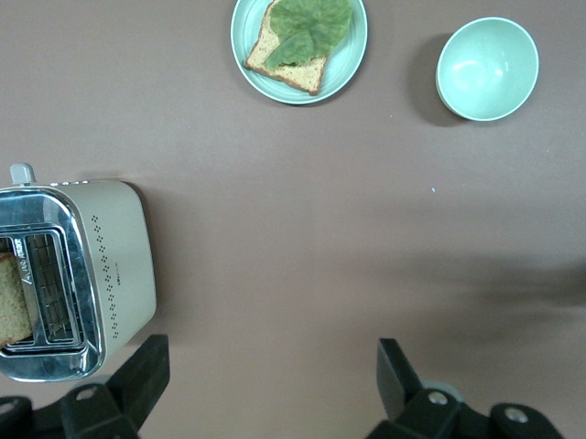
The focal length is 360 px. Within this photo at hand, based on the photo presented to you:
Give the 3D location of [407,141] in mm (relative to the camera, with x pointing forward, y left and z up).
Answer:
(556, -176, 129)

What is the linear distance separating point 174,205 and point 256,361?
309mm

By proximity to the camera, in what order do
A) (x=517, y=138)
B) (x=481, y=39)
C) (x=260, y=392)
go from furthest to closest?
1. (x=260, y=392)
2. (x=517, y=138)
3. (x=481, y=39)

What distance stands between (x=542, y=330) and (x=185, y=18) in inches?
30.34

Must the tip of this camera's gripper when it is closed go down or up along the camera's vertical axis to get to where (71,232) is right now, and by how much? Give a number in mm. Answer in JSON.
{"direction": "up", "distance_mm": 51}

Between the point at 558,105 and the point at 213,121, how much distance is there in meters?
0.534

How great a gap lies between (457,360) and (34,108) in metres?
0.826

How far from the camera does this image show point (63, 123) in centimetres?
57.6

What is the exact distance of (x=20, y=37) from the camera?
0.557 meters

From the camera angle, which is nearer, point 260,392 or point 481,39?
point 481,39

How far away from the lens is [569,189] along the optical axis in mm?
556

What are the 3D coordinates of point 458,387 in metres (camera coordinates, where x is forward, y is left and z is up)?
(0.617, -0.285, -0.288)

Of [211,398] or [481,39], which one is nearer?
[481,39]

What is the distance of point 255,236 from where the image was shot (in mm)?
592

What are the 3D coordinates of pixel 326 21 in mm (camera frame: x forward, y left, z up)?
(507, -44, 291)

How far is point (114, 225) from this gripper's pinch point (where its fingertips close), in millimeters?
416

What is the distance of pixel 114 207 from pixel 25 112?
252 millimetres

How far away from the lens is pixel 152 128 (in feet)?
1.873

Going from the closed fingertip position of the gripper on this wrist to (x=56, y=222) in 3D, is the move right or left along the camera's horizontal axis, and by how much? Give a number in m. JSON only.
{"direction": "left", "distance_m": 0.277}

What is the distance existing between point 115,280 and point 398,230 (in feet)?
1.412

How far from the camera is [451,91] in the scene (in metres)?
0.528

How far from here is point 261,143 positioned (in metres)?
0.567

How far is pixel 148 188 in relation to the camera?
23.11 inches

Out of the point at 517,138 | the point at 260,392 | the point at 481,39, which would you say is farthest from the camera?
the point at 260,392

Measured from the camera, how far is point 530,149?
0.549 m

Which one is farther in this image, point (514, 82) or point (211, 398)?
point (211, 398)

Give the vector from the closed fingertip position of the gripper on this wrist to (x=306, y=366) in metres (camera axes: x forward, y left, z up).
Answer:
(0.461, -0.029, -0.190)
